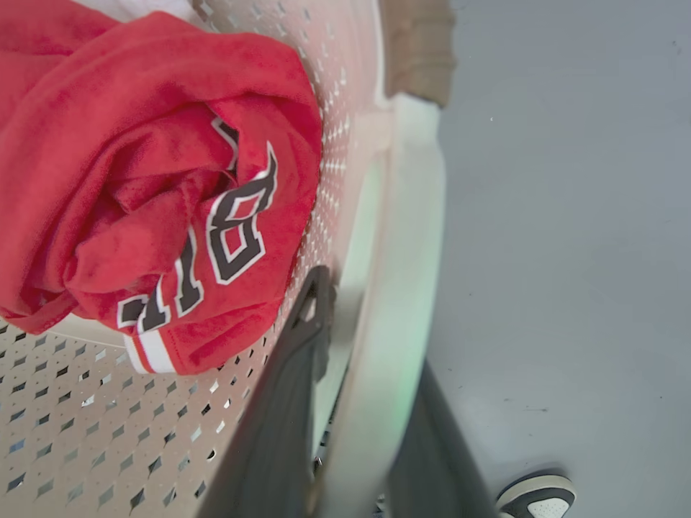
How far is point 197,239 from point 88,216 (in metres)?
0.04

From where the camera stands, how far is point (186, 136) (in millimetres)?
143

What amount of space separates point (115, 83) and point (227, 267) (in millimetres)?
85

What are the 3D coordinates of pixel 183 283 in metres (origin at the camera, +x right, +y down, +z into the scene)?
(-0.073, 0.011, 0.159)

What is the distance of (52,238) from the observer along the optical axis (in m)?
0.14

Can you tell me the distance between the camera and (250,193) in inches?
6.06

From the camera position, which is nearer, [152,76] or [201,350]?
[152,76]

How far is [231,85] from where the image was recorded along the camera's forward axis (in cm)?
14.1

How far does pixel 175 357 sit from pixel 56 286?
60 millimetres

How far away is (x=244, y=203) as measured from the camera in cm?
15.6

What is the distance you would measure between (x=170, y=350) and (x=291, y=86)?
13.6 centimetres

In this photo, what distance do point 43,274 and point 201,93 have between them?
0.327ft

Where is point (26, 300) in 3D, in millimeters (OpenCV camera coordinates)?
(-135, 17, 144)

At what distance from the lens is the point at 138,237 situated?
140 mm

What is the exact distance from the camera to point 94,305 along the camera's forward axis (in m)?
0.15

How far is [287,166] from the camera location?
0.520 feet

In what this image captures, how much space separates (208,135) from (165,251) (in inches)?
2.05

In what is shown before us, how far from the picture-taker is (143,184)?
14.4 centimetres

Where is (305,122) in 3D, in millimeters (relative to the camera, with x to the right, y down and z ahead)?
(-19, -65, 168)
